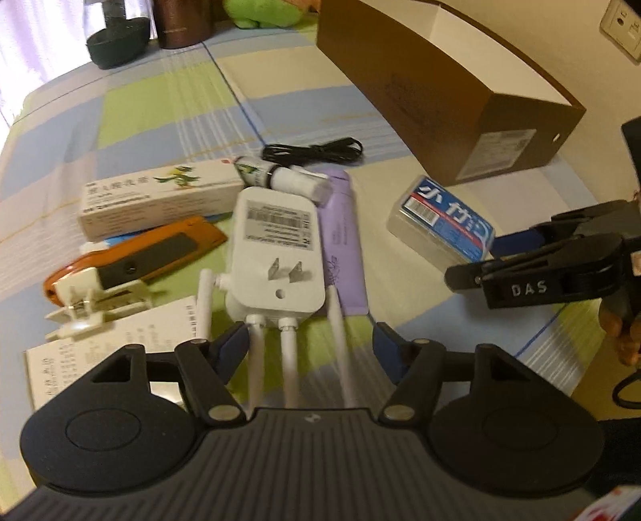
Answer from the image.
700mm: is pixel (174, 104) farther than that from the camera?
No
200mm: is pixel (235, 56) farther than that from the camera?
Yes
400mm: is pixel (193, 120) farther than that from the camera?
No
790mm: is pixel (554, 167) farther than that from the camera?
No
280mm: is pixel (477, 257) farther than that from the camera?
No
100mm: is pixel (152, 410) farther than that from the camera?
No
